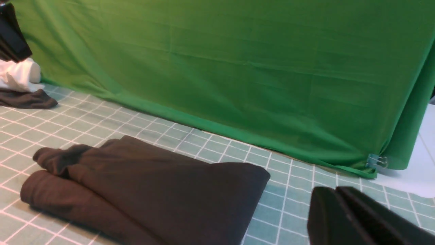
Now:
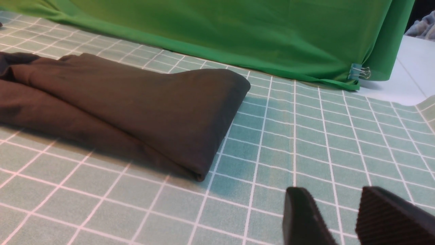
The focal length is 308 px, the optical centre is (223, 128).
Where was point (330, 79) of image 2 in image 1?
[347, 167]
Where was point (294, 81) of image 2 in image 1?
[313, 166]
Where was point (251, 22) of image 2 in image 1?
[274, 110]
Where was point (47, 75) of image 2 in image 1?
[96, 173]
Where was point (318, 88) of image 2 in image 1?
[336, 175]
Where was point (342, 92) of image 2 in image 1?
[360, 180]
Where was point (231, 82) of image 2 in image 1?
[252, 176]
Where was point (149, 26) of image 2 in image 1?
[182, 107]
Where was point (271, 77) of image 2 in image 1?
[291, 160]
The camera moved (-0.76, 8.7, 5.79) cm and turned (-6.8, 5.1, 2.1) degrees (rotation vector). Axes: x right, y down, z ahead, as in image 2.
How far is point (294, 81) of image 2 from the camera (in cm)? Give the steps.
In image 1: (313, 166)
Lens distortion: small
Corrected for the turn = (313, 166) rotated by (6.8, -5.1, -2.1) degrees = (284, 126)
Disparity in y = 126 − 81 = 45 px
Pixels from centre = 126 − 128 = -2 px
Depth = (focal length × move down − pixels from centre × move ahead) ÷ disparity = (308 × 8.7 − (-2) × 5.79) ÷ 45 = (2679.6 − (-11.58)) ÷ 45 = 2691.18 ÷ 45 = 59.8 cm
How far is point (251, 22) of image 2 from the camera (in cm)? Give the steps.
In image 1: (274, 110)
Lens distortion: small
Corrected for the turn = (274, 110) rotated by (6.8, -5.1, -2.1) degrees = (245, 72)
Disparity in y = 72 − 22 = 50 px
Pixels from centre = 72 − 128 = -56 px
Depth = (focal length × move down − pixels from centre × move ahead) ÷ disparity = (308 × 8.7 − (-56) × 5.79) ÷ 50 = (2679.6 − (-324.24)) ÷ 50 = 3003.84 ÷ 50 = 60.1 cm
